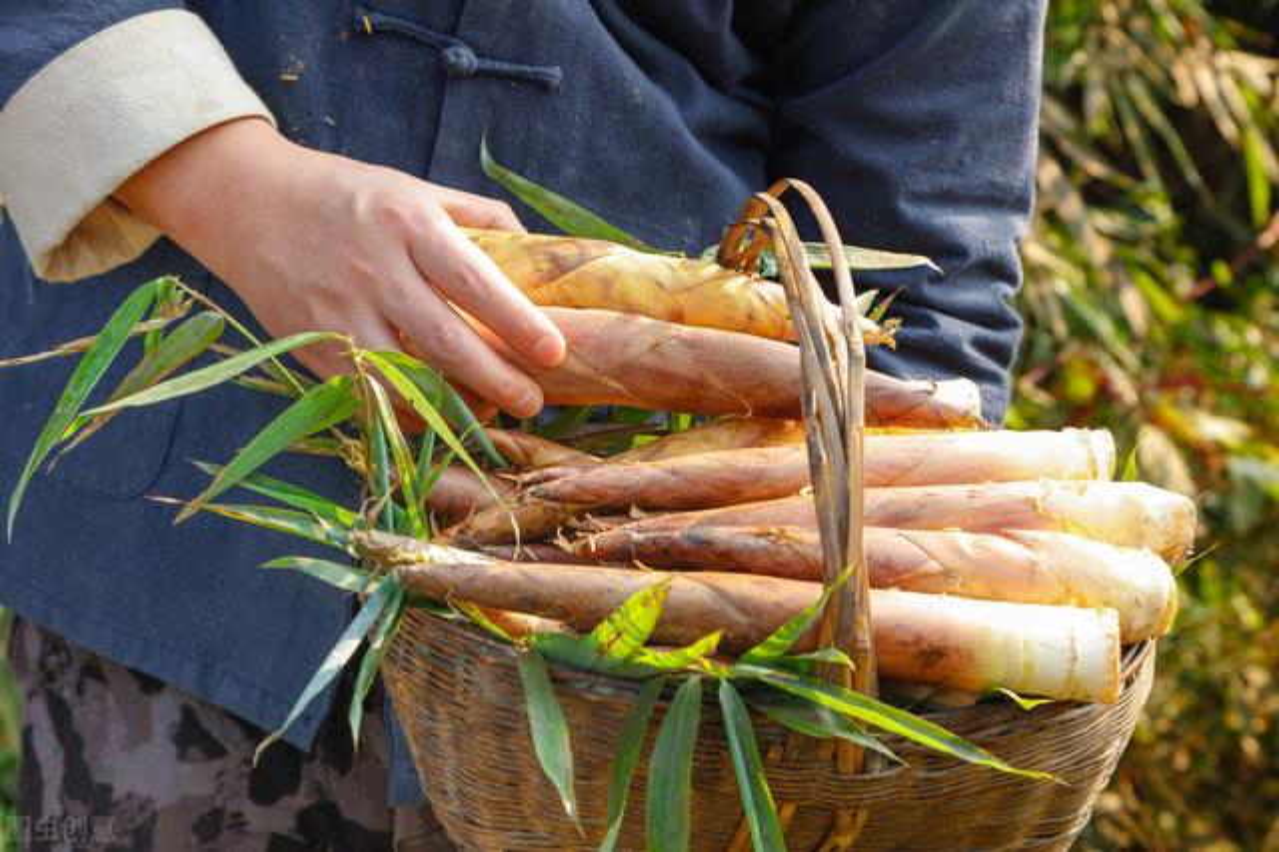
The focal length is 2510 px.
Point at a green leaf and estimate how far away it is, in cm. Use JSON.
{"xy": [882, 719], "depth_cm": 96.7}
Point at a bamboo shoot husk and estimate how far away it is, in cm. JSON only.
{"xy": [768, 605], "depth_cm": 102.2}
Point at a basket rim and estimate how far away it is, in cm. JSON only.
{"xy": [632, 687], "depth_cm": 99.8}
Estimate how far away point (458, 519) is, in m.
1.137
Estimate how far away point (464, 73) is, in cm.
125.0
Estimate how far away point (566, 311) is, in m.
1.136
